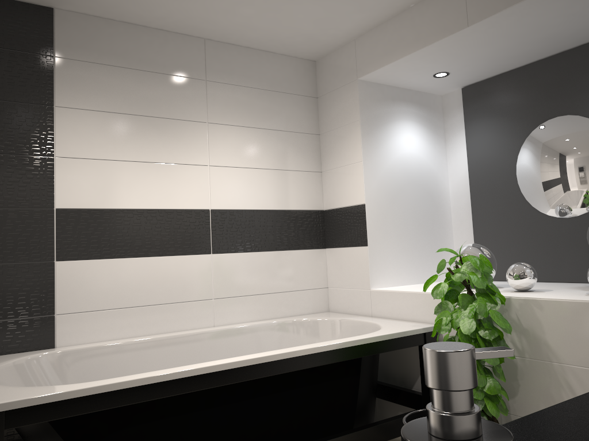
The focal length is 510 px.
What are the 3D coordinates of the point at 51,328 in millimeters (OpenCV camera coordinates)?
(-1263, 648, 2650)

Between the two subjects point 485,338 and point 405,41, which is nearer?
point 485,338

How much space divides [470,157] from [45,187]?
2749 millimetres

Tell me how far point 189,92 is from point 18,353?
176cm

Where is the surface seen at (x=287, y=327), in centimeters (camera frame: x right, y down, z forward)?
(-5, 80, 331)

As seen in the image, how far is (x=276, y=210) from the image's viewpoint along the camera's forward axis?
3485 millimetres

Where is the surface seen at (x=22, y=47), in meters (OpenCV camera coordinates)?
(-1.45, -0.83, 2.71)

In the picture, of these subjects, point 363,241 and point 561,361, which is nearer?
point 561,361

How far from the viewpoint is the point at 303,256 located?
357 cm

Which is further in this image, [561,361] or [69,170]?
[69,170]

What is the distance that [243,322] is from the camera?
3260 mm

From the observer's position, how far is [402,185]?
140 inches

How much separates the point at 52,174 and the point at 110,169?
30 centimetres

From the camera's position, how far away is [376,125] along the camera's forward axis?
347 cm

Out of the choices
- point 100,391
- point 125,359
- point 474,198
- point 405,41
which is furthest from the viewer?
point 474,198

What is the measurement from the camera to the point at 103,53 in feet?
9.68

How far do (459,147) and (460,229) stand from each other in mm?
599

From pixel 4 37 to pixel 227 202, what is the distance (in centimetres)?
152

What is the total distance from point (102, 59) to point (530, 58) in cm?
259

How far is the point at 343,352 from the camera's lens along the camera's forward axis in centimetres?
244

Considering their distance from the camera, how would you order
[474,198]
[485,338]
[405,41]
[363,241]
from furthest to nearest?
[474,198]
[363,241]
[405,41]
[485,338]

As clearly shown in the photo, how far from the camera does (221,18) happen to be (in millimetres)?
3058

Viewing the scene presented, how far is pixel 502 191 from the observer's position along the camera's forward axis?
11.2 feet
